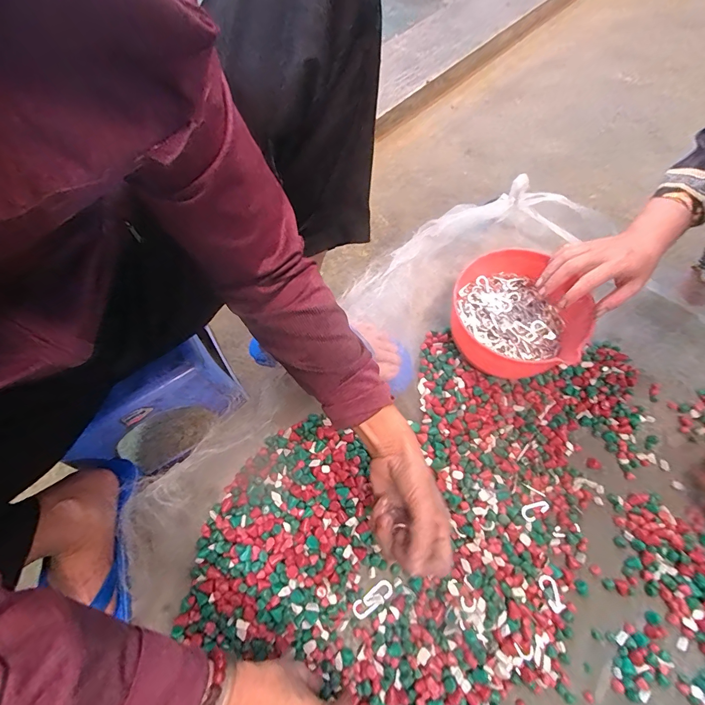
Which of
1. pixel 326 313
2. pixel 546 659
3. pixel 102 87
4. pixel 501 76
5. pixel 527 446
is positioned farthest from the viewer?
pixel 501 76

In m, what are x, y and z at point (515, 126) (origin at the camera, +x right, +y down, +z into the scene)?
(0.465, -0.643, 1.066)

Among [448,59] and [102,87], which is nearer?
[102,87]

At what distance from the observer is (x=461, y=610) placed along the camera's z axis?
43.1cm

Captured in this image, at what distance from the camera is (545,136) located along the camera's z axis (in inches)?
41.30

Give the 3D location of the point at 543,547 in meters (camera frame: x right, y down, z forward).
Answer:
(0.243, 0.248, 0.475)

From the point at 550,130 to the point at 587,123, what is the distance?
0.323 feet

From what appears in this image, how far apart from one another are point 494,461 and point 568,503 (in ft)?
0.361

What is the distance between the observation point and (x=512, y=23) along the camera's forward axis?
3.833ft

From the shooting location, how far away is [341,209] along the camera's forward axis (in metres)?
0.369

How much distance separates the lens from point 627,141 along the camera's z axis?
99.6cm

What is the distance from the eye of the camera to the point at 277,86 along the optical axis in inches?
10.79

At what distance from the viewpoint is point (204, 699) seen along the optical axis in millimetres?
289

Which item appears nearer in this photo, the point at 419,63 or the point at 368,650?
the point at 368,650

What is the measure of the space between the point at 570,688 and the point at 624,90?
57.18 inches

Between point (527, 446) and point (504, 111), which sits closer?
point (527, 446)

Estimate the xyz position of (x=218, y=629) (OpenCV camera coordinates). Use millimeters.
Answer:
(-151, 314, 423)

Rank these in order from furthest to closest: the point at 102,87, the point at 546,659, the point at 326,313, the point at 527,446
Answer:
the point at 527,446, the point at 546,659, the point at 326,313, the point at 102,87

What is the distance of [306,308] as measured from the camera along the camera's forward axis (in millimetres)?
336

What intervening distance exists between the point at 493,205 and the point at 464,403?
330 millimetres

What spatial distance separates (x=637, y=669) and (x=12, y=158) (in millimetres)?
673

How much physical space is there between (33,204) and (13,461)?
558 millimetres

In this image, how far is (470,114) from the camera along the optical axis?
107.7 cm
